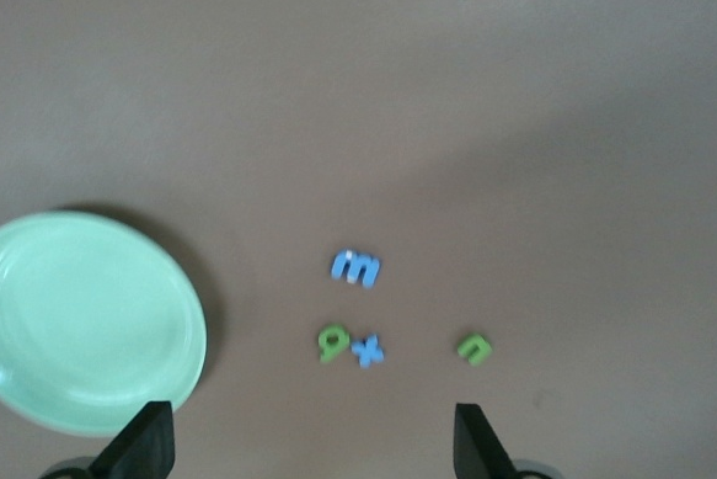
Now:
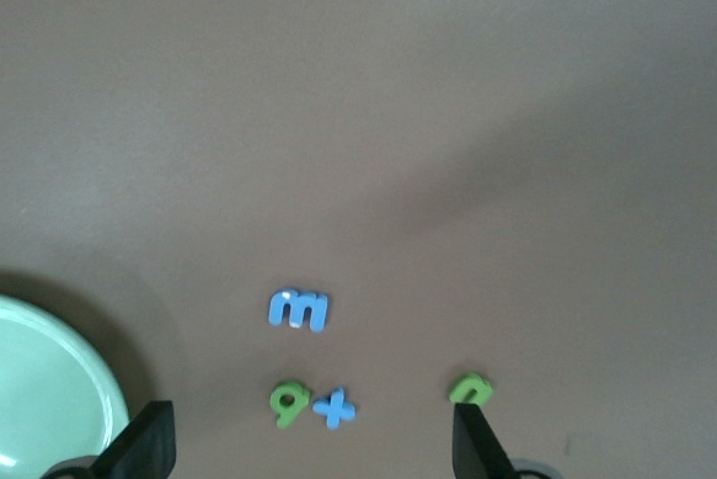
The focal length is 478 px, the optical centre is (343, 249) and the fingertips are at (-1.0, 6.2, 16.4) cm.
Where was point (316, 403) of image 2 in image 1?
[354, 345]
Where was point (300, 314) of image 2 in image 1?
[357, 272]
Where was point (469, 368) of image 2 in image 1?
[474, 329]
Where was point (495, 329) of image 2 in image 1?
[498, 299]
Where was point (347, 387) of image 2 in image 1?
[380, 334]
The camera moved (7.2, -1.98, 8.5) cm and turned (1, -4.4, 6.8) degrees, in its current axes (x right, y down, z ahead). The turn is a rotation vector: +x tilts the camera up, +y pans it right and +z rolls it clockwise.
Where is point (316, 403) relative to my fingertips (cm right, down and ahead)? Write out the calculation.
Match in image 1: (354, 345)
Lens distortion: small
With the camera's turn undone = (354, 345) rotated by (-1, 4.4, -6.8) degrees = (403, 350)
Parallax in x = 403 − 316 = 87 px
Pixels from centre = 403 − 343 = 60 px
Depth = (focal length × move right − pixels from centre × move ahead) / parallax = (478 × 7.2 − 60 × 8.5) / 87 = (3441.6 − 510) / 87 = 2931.6 / 87 = 33.7 cm
Right of the camera = (x − centre x) × depth / focal length = (316 − 343) × 33.7 / 478 = -1.9 cm
Down from the camera = (y − centre y) × depth / focal length = (403 − 249) × 33.7 / 478 = 10.9 cm
Offset = (right, down, depth) − fingertips = (-1.9, 10.9, 33.7) − (-1.0, 6.2, 16.4) = (-0.9, 4.7, 17.3) cm
Would closing now pinch that exact spot? no
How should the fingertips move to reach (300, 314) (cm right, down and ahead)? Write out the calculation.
Match in image 1: (357, 272)
Lens distortion: small
With the camera's turn undone = (357, 272) rotated by (-1, 4.4, -6.8) degrees = (397, 276)
Parallax in x = 397 − 300 = 97 px
Pixels from centre = 397 − 343 = 54 px
Depth = (focal length × move right − pixels from centre × move ahead) / parallax = (478 × 7.2 − 54 × 8.5) / 97 = (3441.6 − 459) / 97 = 2982.6 / 97 = 30.7 cm
Right of the camera = (x − centre x) × depth / focal length = (300 − 343) × 30.7 / 478 = -2.8 cm
Down from the camera = (y − centre y) × depth / focal length = (314 − 249) × 30.7 / 478 = 4.2 cm
Offset = (right, down, depth) − fingertips = (-2.8, 4.2, 30.7) − (-1.0, 6.2, 16.4) = (-1.8, -2.0, 14.3) cm
Would closing now pinch that exact spot? no
